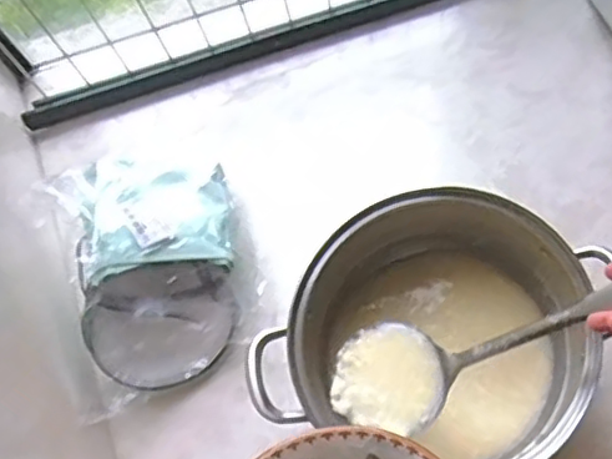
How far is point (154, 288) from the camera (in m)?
0.773
